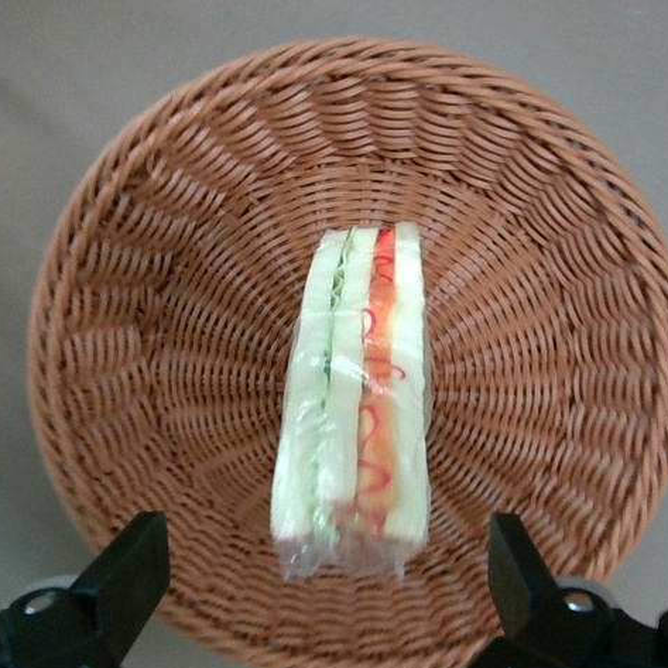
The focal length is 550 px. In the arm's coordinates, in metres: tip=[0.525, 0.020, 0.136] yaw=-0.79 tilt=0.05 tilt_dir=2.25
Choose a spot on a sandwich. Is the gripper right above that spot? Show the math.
Sandwich: at (349, 403)
Spot straight below the gripper: (335, 510)
Error right in the picture ≈ 0.003 m
Error up in the picture ≈ 0.027 m
Picture right, in the arm's axes = (cos(yaw), sin(yaw)) = (cos(-0.79), sin(-0.79)) = (0.704, -0.710)
Picture up, in the arm's axes = (-sin(yaw), cos(yaw)) = (0.710, 0.704)
Move = error right × picture right + error up × picture up = 0.003 × (0.704, -0.710) + 0.027 × (0.710, 0.704) = (0.021, 0.017) m
Target = tip + move = (0.525, 0.020) + (0.021, 0.017) = (0.546, 0.037) m
Distance to move = √(0.021² + 0.017²) = 0.027 m
Lined up (within 0.02 m)? 0.027 ≥ 0.02, so no
